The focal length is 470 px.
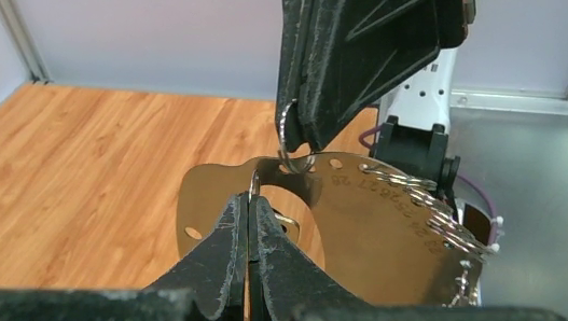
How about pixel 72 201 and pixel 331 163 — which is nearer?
pixel 331 163

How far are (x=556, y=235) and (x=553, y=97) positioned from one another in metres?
0.29

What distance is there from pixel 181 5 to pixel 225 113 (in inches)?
8.15

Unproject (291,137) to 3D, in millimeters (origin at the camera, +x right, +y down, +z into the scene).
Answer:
(2, -7, 142)

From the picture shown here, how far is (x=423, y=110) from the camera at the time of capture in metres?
0.48

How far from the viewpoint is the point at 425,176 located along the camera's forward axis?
47.1cm

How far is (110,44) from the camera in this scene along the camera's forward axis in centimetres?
88.7

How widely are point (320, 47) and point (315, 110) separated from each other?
0.02 metres

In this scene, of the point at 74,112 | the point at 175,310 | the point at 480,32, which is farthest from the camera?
the point at 74,112

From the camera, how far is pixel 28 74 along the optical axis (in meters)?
0.95

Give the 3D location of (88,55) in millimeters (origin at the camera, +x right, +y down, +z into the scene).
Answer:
(-398, -214, 918)

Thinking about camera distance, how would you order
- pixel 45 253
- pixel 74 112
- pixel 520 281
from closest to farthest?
pixel 520 281 → pixel 45 253 → pixel 74 112

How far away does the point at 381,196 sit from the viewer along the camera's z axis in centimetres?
14.8

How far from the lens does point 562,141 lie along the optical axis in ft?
2.25

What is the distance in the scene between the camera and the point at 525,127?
28.08 inches

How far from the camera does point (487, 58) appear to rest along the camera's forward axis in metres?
0.75

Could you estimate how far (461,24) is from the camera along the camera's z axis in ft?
0.59

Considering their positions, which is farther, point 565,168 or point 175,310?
point 565,168

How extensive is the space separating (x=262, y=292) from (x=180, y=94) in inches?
31.62

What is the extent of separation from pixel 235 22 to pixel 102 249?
17.32 inches

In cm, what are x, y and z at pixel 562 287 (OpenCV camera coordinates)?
(29.4, 13.4, 51.5)

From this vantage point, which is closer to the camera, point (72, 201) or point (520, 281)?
point (520, 281)

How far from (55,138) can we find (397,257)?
0.76m
